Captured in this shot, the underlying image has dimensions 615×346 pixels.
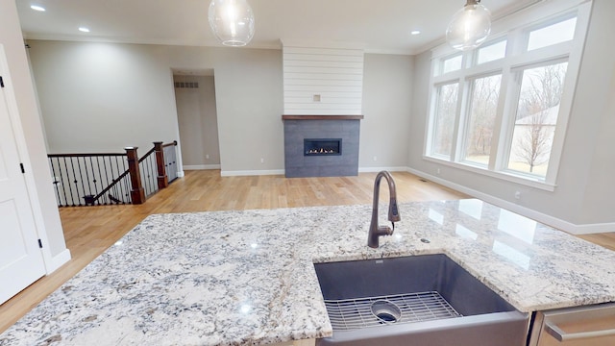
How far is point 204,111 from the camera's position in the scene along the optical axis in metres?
6.90

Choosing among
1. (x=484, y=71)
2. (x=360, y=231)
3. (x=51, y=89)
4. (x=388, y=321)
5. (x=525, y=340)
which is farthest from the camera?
(x=51, y=89)

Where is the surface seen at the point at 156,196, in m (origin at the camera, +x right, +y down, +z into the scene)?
(-2.71, 0.42, 4.57)

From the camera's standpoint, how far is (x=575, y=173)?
300cm

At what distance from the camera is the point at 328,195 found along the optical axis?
457 cm

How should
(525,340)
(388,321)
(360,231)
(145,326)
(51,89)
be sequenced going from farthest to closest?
(51,89)
(360,231)
(388,321)
(525,340)
(145,326)

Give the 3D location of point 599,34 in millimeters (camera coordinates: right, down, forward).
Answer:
(3130, -1490, 2734)

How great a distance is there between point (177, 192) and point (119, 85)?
8.99 feet

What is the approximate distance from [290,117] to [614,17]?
464cm

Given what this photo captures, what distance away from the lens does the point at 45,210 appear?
7.62 feet

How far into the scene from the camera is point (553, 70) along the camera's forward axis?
10.8ft

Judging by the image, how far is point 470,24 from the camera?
1.71 meters

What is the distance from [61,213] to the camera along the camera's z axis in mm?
3740

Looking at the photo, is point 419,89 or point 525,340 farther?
point 419,89

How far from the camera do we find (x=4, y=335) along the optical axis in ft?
2.04

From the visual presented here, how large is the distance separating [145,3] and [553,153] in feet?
18.8

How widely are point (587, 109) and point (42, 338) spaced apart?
14.9 feet

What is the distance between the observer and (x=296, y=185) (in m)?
5.21

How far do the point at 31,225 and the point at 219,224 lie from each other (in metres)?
2.10

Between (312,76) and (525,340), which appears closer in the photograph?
(525,340)

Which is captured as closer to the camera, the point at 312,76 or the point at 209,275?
the point at 209,275

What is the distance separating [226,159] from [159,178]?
4.85ft

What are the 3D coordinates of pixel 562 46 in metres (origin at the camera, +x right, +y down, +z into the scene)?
(3.05, -1.51, 3.05)
